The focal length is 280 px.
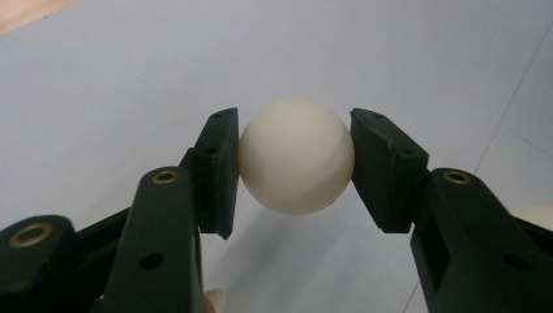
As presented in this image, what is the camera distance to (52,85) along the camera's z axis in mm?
178

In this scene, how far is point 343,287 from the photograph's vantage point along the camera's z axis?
0.14 m

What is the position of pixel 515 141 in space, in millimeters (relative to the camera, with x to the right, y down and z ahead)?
(165, -11, 193)

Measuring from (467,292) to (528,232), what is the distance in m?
0.03

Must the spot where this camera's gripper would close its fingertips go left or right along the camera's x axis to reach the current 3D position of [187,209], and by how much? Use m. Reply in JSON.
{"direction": "left", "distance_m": 0.025}

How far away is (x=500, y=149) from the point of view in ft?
0.62

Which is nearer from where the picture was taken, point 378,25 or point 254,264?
point 254,264

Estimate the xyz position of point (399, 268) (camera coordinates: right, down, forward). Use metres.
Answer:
(0.064, 0.058, 0.146)

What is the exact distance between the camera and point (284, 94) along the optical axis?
19.1 cm

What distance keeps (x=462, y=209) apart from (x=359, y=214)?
0.09 metres

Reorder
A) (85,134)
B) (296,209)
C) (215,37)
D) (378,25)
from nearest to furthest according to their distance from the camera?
(296,209) → (85,134) → (215,37) → (378,25)

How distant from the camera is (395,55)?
221 mm

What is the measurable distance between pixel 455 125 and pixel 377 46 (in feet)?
0.28

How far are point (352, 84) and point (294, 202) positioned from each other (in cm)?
13.4

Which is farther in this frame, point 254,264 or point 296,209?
point 254,264

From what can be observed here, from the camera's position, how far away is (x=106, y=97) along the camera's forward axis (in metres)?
0.18

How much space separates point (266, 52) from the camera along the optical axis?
208 millimetres

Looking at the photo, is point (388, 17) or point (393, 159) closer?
point (393, 159)

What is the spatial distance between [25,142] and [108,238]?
5.16 inches

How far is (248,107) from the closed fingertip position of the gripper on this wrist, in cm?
8.3

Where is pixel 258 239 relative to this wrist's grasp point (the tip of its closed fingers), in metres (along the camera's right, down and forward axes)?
(-0.014, 0.047, 0.037)

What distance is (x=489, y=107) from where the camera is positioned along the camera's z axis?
8.09 inches

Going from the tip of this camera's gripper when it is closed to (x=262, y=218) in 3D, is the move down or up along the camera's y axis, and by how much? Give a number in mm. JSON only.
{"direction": "down", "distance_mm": 37}

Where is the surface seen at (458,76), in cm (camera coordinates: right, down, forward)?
(14.1, -6.2, 21.7)

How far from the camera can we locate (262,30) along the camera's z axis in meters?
0.22

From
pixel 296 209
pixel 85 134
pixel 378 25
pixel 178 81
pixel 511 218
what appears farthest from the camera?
pixel 378 25
